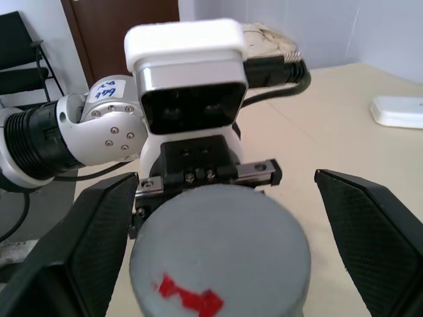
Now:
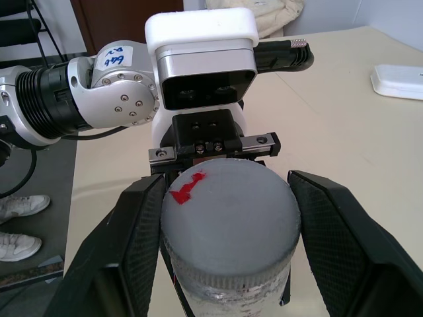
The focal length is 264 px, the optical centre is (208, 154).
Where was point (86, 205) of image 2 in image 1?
hidden
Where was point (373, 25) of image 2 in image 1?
[366, 61]
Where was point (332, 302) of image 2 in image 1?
on the gripper
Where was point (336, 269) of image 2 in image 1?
on the gripper
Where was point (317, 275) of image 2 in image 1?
on the gripper
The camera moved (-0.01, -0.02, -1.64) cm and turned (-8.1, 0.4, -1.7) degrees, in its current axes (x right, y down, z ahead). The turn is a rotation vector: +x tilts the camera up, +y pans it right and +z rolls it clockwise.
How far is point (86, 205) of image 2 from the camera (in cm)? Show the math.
Match in image 1: hidden, so can't triangulate
Estimated depth ~ 31.6 cm
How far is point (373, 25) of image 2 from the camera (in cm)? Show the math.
Match in image 1: (366, 61)
Lens distortion: small
With the camera's turn undone = (366, 61) rotated by (8.1, -0.4, 1.7) degrees = (377, 22)
Parallax in x = 377 - 373 = 4 px, too small to triangulate
Estimated depth ~ 79.3 cm
